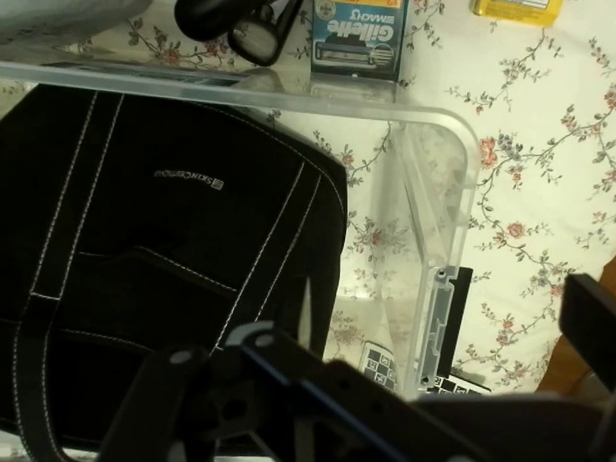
Depth estimate for the Gillette pack, please. No need to be exact.
Answer: 49 centimeters
How far is point 20,321 from me, looking through this camera? No need to be exact.
Answer: 46 centimeters
Does this frame include the black bag?
Answer: Yes
